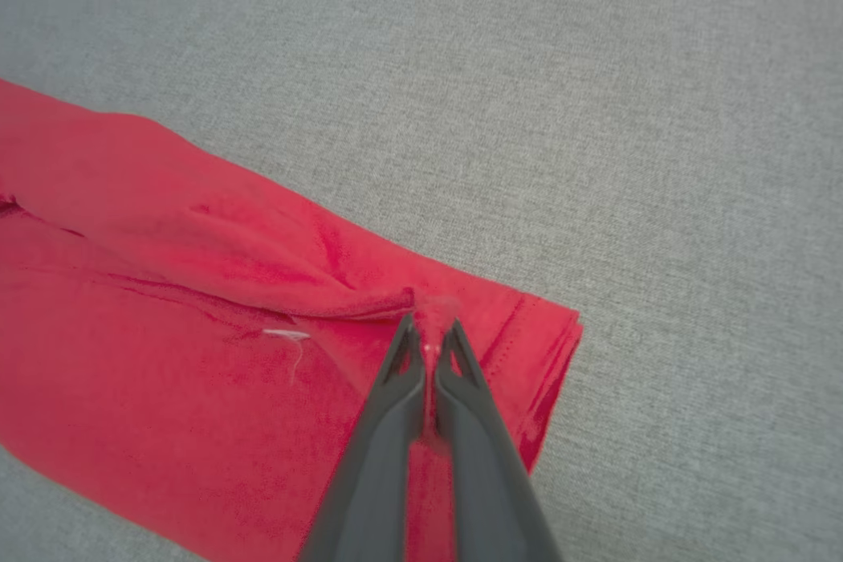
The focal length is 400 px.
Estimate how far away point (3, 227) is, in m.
0.190
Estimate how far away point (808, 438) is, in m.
0.128
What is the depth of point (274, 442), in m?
0.148
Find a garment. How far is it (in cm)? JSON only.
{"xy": [152, 310], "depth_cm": 16.8}
